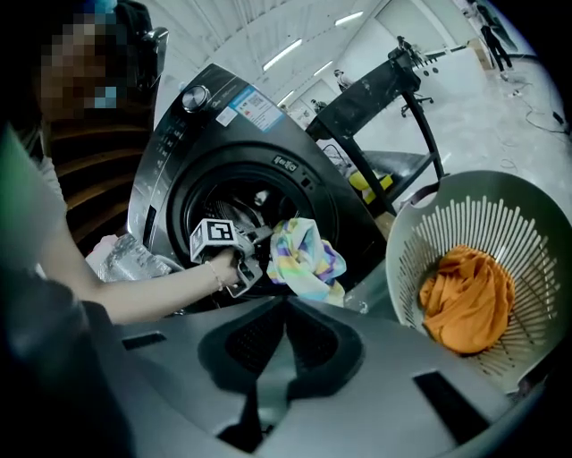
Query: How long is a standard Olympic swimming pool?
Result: 50 metres
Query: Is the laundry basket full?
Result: No, it is mostly empty, with just some cloth at the bottom.
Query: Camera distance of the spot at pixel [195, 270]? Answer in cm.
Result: Approx. 21.2 cm
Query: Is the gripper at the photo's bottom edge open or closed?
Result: Hard to tell from this view
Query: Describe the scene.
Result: A fisheye view shows a dark front-loading washing machine, with a person's arm holding a gripper device with a black-and-white marker near a colourful patterned cloth at its opening. To the right is a slotted laundry basket with an orange cloth inside. Behind is a large, bright room with a treadmill-like machine, strip lights and a few people in the distance.
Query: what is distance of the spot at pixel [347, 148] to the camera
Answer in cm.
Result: Approx. 45.0 cm
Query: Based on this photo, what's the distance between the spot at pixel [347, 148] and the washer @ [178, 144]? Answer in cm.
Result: Approx. 54.1 cm
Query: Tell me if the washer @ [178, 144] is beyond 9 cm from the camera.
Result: Yes
